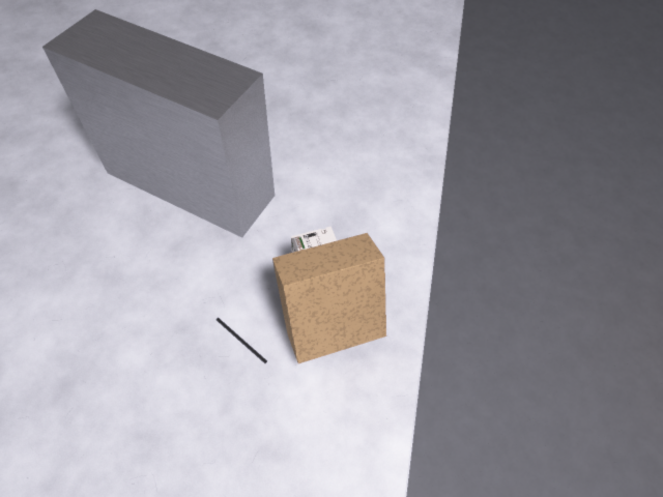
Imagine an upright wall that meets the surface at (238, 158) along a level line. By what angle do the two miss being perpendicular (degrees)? 90
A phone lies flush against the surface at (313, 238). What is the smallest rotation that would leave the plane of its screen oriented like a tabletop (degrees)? 0
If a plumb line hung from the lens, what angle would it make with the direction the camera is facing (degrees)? 33
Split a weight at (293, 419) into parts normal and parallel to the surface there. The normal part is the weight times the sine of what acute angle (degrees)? 90
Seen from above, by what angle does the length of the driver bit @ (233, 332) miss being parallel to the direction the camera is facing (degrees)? 52
